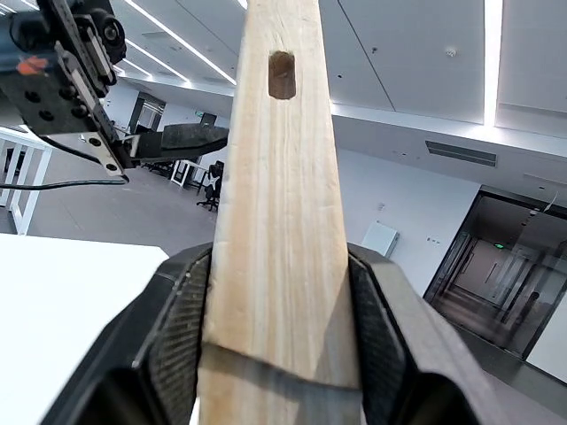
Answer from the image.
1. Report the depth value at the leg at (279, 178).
The range from the camera to the leg at (279, 178) is 3.6 inches.
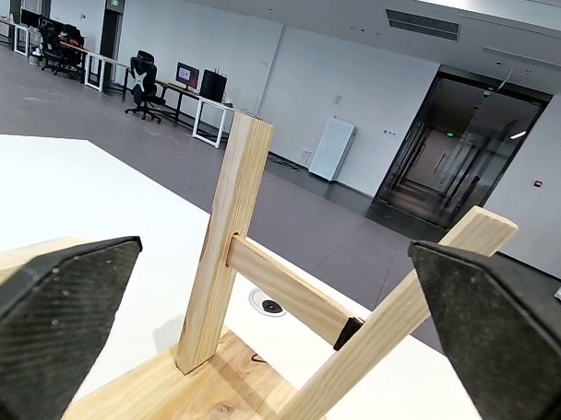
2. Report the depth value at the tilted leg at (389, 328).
The range from the camera to the tilted leg at (389, 328) is 5.8 inches.
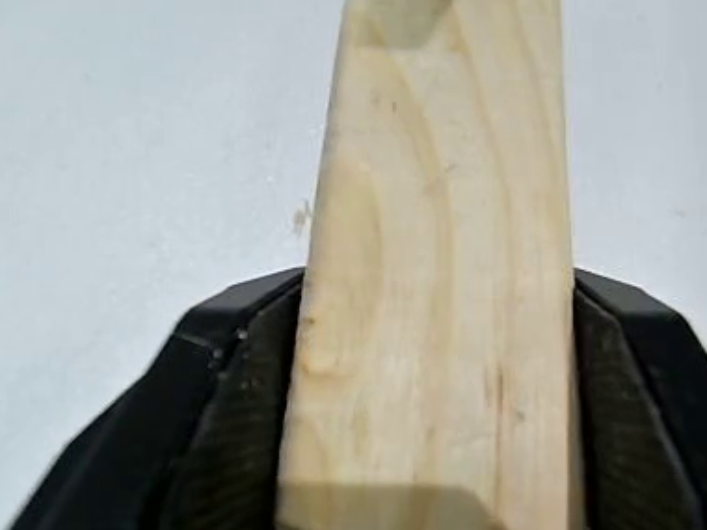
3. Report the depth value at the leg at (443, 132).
The range from the camera to the leg at (443, 132) is 3.6 inches.
